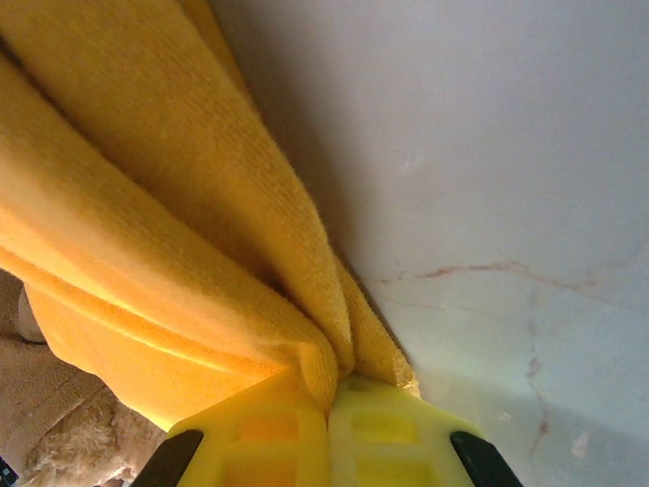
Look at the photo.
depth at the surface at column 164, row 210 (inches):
2.5
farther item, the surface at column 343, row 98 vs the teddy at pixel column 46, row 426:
teddy at pixel column 46, row 426
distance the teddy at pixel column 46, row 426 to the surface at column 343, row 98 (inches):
12.5
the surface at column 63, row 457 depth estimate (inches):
10.4
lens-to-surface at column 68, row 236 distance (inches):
2.6
